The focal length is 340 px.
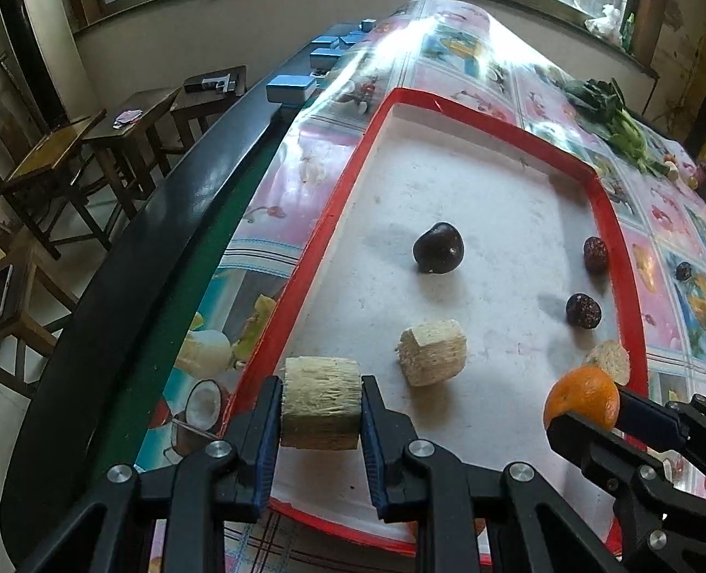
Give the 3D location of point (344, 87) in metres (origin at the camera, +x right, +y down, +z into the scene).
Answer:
(-0.004, -0.187, 0.278)

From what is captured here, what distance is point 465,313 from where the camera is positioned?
0.177 metres

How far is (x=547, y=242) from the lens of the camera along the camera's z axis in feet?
0.703

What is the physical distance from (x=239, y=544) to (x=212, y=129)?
0.328 m

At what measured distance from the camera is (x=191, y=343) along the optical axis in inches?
6.36

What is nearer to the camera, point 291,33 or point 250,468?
point 250,468

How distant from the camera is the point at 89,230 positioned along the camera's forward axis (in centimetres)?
114.2

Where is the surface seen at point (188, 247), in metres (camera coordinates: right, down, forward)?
(-0.105, -0.026, 0.197)

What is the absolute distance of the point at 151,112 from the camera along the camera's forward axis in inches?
35.16

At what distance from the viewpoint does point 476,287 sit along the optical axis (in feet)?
0.612

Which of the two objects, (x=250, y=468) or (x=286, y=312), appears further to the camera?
(x=286, y=312)

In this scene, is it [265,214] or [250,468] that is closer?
[250,468]

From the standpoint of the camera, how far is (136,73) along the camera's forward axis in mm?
1120

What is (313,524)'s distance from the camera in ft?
0.319

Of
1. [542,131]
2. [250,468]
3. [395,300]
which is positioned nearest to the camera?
[250,468]

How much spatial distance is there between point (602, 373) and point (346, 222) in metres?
0.162

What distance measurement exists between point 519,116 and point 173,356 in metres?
0.420

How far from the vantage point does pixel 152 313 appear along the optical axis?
17.1 centimetres

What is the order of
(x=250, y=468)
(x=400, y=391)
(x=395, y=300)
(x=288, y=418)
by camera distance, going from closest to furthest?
(x=250, y=468) < (x=288, y=418) < (x=400, y=391) < (x=395, y=300)

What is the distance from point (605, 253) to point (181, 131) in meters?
1.252

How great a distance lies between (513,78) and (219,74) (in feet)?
3.559

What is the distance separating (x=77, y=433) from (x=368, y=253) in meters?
0.199

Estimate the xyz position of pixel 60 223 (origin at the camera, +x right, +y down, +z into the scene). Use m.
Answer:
(-1.436, -0.334, 1.173)
